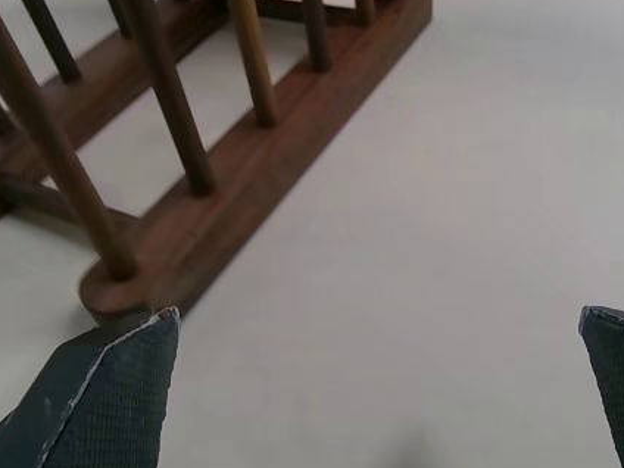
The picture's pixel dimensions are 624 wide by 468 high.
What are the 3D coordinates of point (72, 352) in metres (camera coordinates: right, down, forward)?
(-0.031, 0.015, 0.075)

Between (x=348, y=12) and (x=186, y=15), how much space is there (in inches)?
3.04

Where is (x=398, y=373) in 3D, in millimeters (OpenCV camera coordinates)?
(22, 35, 144)

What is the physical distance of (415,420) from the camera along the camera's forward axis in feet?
0.44

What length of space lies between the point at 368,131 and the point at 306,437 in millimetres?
123

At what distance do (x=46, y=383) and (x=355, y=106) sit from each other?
17.7 centimetres

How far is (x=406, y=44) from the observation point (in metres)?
0.25

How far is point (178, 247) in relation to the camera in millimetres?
161

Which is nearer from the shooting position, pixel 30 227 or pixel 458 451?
pixel 458 451

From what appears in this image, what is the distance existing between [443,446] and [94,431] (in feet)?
0.28

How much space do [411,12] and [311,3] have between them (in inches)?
2.44

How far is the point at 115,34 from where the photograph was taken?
0.27m

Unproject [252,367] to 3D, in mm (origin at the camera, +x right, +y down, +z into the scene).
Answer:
(-16, 36, 153)

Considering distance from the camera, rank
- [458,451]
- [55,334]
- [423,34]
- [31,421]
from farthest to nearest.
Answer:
[423,34]
[55,334]
[458,451]
[31,421]

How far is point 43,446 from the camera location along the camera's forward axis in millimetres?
59

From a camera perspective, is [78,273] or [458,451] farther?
[78,273]

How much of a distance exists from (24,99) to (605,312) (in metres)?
0.12

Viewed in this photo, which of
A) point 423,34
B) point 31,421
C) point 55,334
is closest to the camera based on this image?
point 31,421

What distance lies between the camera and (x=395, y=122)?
0.725 feet

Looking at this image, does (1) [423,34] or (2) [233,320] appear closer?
(2) [233,320]

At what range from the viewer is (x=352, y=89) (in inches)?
8.75

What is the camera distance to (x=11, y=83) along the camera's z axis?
0.389 ft

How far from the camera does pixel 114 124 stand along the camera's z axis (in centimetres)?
24.7
